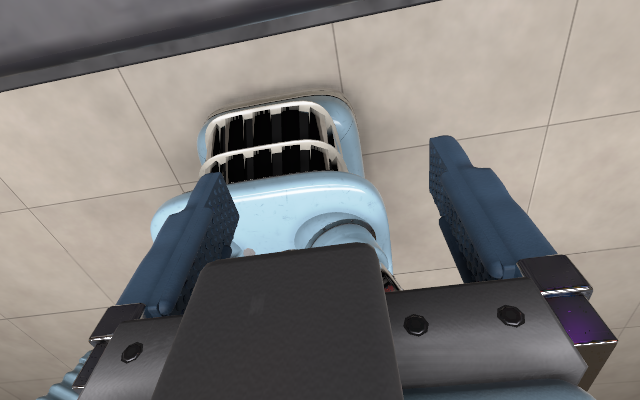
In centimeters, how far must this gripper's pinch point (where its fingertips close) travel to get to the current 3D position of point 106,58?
19.7

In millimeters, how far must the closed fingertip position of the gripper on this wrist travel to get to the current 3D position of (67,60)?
164

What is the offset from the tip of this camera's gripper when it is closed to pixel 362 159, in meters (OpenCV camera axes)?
(0.124, -0.112, 0.835)

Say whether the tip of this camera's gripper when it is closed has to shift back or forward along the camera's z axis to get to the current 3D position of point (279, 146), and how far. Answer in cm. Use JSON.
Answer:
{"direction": "forward", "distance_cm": 60.5}

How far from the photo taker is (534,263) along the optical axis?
0.08 meters

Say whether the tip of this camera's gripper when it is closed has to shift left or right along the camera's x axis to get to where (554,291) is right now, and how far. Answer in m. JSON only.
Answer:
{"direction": "right", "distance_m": 0.050}

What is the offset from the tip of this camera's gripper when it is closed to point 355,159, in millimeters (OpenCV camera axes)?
(94, -101, 747)

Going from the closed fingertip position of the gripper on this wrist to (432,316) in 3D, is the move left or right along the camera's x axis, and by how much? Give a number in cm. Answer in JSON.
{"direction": "right", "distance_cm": 1.9}

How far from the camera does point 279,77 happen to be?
930 millimetres

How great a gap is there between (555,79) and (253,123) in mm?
841

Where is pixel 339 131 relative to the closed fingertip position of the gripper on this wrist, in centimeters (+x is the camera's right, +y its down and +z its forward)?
(4.7, -16.6, 69.1)

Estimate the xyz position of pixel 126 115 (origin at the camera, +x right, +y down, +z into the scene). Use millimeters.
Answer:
(-584, -255, 1002)

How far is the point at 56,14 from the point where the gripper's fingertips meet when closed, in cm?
16.0

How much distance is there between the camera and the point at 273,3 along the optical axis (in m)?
0.17

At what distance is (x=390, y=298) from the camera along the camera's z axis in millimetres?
71

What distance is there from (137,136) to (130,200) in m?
0.28

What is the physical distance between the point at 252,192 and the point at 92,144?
2.461 feet

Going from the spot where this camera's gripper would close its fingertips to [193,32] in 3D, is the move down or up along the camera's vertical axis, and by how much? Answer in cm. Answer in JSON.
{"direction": "up", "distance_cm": 8.0}

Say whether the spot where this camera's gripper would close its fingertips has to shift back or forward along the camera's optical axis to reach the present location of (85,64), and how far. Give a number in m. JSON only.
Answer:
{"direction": "forward", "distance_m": 0.082}

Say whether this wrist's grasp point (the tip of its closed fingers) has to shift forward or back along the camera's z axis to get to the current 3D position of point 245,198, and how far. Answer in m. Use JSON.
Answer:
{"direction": "forward", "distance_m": 0.483}
